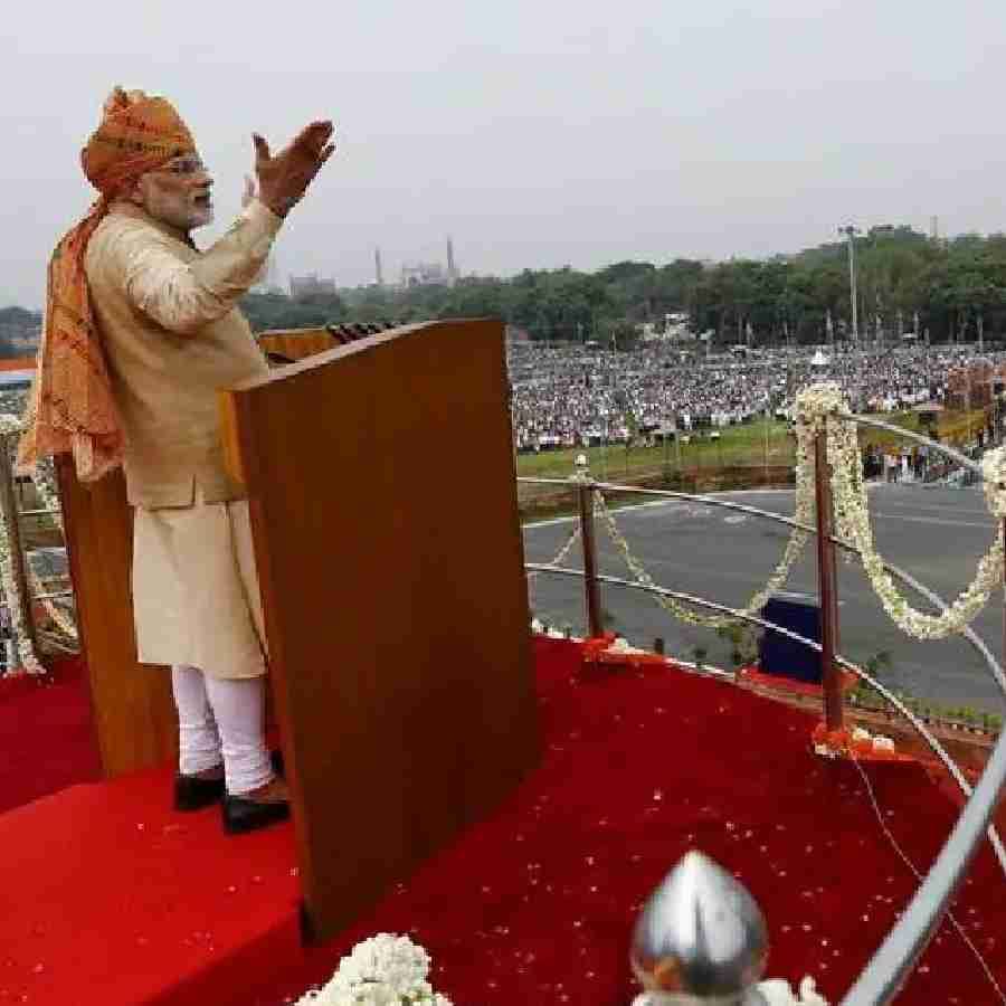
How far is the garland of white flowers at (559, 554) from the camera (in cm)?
590.2
